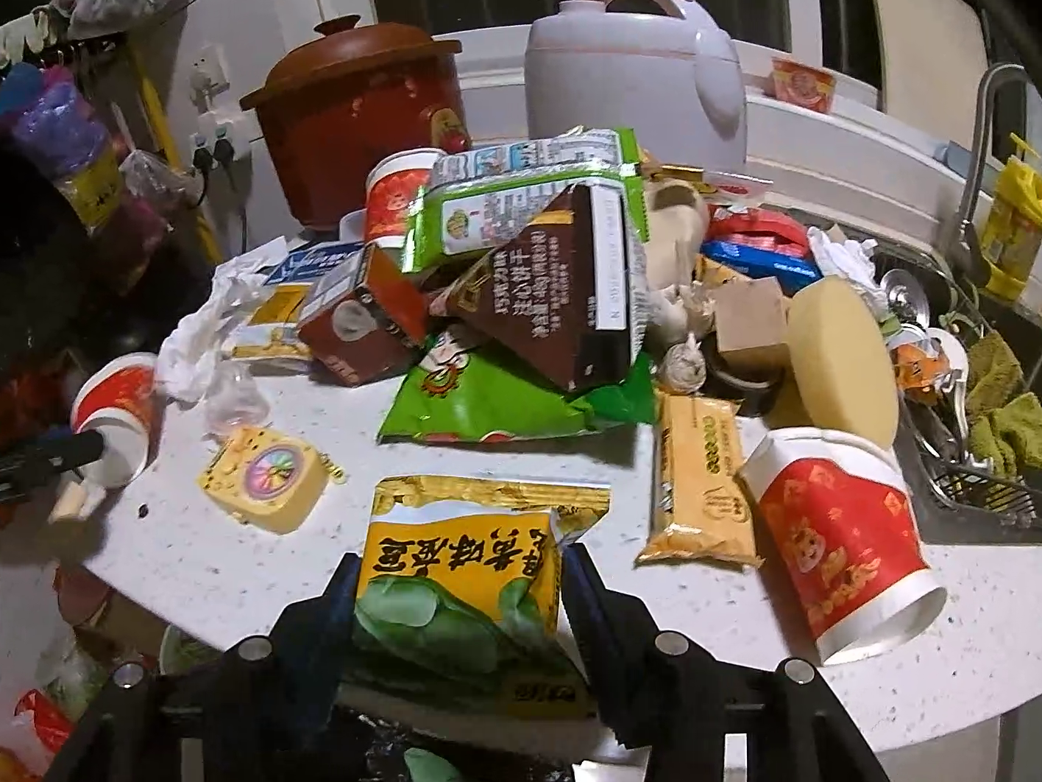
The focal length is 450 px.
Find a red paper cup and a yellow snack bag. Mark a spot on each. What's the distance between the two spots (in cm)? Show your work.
Red paper cup: at (834, 504), depth ≈ 11.0 cm
Yellow snack bag: at (462, 561), depth ≈ 10.5 cm
Offset in the image plane ≈ 12.2 cm
Depth offset = 11.0 - 10.5 = 0.5 cm
Total distance = sqrt(offset in the image plane^2 + depth offset^2) = sqrt(12.2^2 + 0.5^2) = 12.2 cm
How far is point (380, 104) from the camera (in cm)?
30.7
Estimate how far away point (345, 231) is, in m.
0.36
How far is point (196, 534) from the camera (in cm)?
19.9
